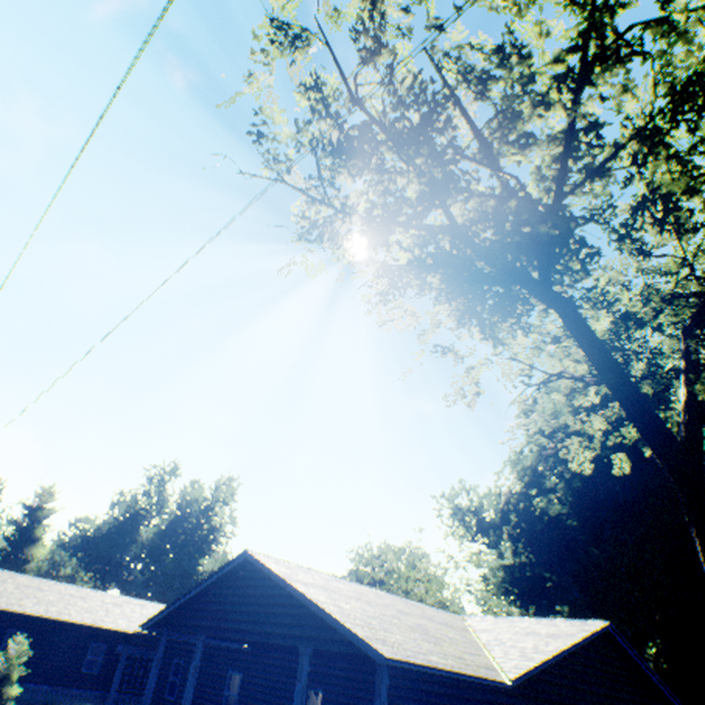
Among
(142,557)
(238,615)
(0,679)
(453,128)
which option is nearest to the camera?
(453,128)

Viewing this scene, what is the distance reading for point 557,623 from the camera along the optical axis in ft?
57.2

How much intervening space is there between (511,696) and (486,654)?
4.38ft

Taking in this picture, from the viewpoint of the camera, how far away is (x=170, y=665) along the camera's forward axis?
79.1 feet

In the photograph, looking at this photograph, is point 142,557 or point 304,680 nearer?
point 304,680

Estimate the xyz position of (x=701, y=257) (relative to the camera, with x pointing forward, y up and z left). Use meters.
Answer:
(15.50, 2.82, -10.21)

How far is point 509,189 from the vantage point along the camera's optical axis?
10.3m

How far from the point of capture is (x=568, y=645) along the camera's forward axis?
48.2 ft

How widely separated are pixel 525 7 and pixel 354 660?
17.9m

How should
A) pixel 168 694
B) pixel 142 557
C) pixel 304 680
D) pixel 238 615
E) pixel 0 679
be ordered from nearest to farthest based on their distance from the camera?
pixel 304 680
pixel 238 615
pixel 0 679
pixel 168 694
pixel 142 557

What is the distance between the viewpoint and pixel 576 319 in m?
10.0

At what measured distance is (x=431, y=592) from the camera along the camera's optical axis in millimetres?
74532

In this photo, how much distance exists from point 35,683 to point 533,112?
37.2 metres

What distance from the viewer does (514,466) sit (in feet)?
107

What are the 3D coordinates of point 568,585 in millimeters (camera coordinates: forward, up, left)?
(27738, -12498, -11448)

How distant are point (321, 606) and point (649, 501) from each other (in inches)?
1122

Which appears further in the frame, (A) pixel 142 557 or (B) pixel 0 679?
(A) pixel 142 557

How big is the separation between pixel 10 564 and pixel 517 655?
85633 mm

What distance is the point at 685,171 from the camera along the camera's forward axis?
998 centimetres

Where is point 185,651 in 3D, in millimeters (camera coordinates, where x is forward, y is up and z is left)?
(23736, -14482, 8164)

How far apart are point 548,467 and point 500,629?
13.2 meters

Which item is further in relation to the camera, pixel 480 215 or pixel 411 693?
pixel 411 693

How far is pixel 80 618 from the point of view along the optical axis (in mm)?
29848
